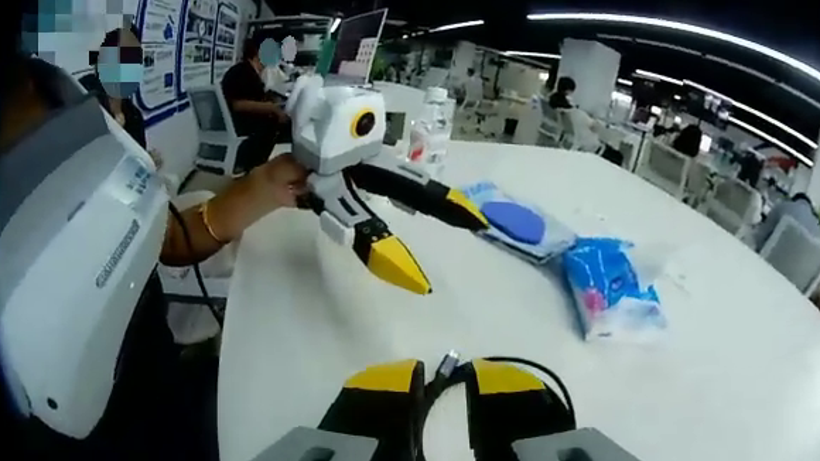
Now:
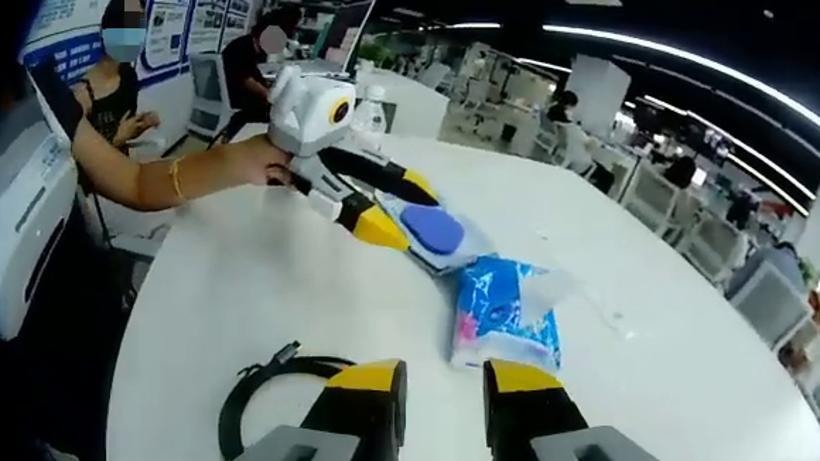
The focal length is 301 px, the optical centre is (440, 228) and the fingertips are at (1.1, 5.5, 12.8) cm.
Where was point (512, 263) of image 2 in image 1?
[606, 240]
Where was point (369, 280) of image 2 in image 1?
[475, 281]
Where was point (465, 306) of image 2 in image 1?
[584, 283]
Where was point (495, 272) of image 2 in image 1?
[599, 249]
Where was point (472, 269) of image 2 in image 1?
[574, 251]
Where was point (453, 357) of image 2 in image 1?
[588, 330]
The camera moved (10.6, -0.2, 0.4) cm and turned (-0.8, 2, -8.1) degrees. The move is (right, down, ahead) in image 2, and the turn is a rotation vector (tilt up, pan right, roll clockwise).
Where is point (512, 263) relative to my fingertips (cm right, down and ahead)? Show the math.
In image 1: (606, 240)
Lens distortion: too large to triangulate
Depth ≈ 31.9 cm
Right of the camera ≈ 7.8 cm
Down from the camera ≈ 3.8 cm
From the fingertips = (right, down, depth) − fingertips = (7.8, 3.8, 31.9) − (1.1, 5.5, 12.8) = (6.7, -1.7, 19.1) cm
Would the fingertips close on that exact spot? no
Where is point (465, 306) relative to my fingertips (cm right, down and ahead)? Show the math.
In image 1: (584, 283)
Lens distortion: too large to triangulate
Depth ≈ 28.0 cm
Right of the camera ≈ 2.4 cm
Down from the camera ≈ 7.4 cm
From the fingertips = (right, down, depth) − fingertips = (2.4, 7.4, 28.0) − (1.1, 5.5, 12.8) = (1.3, 1.9, 15.2) cm
Would the fingertips close on that exact spot? no
